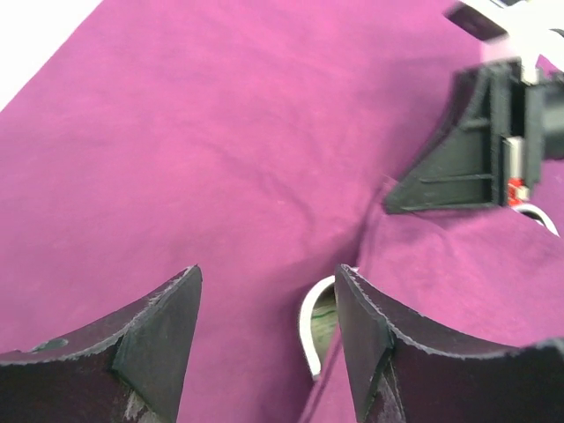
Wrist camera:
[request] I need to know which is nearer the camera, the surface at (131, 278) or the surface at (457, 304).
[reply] surface at (131, 278)
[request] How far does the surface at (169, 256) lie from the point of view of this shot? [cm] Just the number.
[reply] 23.0
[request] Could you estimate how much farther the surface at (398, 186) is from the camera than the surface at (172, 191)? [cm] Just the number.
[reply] 3.9
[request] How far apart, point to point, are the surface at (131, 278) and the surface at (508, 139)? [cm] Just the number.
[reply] 27.0
